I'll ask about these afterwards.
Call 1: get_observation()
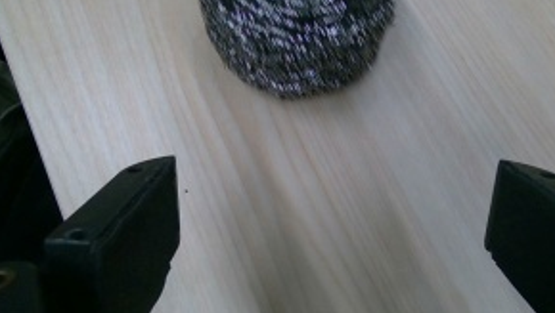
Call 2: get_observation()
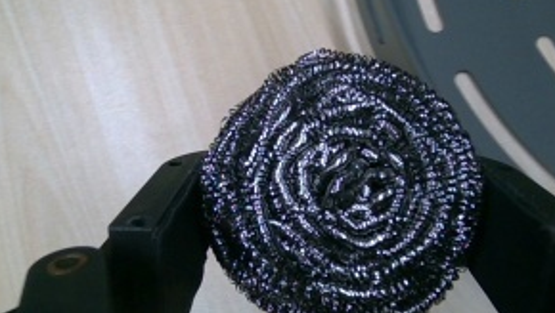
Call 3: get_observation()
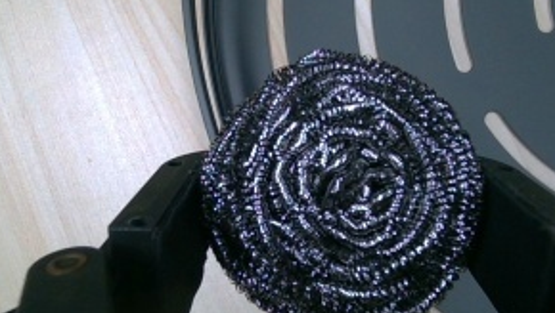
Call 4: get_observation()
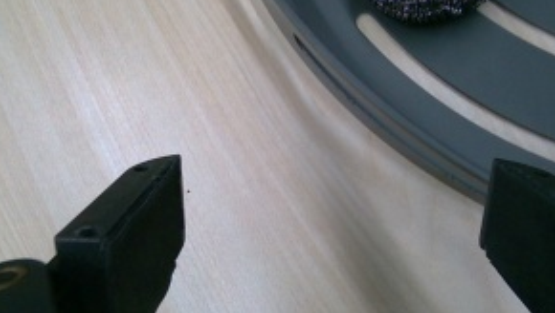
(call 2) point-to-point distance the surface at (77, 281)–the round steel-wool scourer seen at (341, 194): 1.8 inches
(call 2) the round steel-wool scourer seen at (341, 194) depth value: 3.1 inches
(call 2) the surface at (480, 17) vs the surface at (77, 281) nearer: The surface at (77, 281)
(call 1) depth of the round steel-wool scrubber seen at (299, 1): 4.5 inches
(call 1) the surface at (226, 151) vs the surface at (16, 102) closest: The surface at (226, 151)
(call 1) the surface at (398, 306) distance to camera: 5.2 inches
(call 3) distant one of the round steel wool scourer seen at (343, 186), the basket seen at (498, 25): The basket
